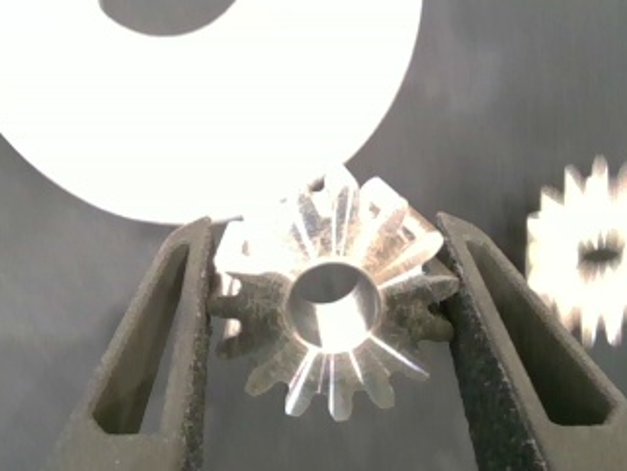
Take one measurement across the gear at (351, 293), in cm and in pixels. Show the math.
Physical size ≈ 4.0 cm
Edges: (228, 357), (440, 247)
Size in pixels = sqrt((440 - 228)^2 + (357 - 247)^2) = 239 px
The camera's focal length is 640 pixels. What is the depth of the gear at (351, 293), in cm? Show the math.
Distance from the camera = focal length * physical size / size in pixels = 640 * 4.0 / 239 = 10.7 cm
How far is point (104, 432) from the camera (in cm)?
7.5
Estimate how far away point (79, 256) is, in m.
0.196
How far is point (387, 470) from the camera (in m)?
0.208
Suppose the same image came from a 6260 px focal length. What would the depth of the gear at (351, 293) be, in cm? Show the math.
Distance from the camera = focal length * physical size / size in pixels = 6260 * 4.0 / 239 = 104.8 cm
